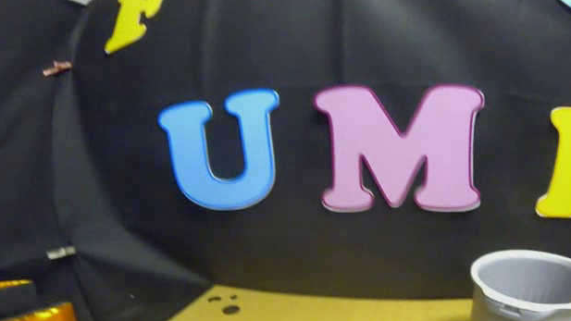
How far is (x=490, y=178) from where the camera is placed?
474 millimetres

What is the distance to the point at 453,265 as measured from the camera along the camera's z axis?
1.691ft

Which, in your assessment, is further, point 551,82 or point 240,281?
point 240,281

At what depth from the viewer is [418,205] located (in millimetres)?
525

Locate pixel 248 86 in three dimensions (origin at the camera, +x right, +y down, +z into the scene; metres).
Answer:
(-0.080, -0.175, 0.598)

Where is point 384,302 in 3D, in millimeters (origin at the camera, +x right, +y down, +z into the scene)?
(213, 352, 552)

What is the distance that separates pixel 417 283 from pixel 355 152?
1.164ft

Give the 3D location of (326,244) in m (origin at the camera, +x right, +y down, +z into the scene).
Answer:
(0.084, 0.201, 0.597)

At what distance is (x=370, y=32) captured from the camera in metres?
0.507

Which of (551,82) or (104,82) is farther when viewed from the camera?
(104,82)

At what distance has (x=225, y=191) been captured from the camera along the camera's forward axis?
2.124ft

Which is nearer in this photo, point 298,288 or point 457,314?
point 457,314

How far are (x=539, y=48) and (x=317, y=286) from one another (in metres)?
0.785

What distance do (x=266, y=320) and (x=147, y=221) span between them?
43.5 centimetres

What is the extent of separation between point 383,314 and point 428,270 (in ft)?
0.483

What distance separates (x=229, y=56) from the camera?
1.978 feet

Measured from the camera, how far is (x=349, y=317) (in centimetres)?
50.1

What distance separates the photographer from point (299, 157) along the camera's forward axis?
1.936 ft

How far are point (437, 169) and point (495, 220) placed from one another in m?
0.182

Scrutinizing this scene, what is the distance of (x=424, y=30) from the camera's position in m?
0.475

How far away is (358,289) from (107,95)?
2.873ft
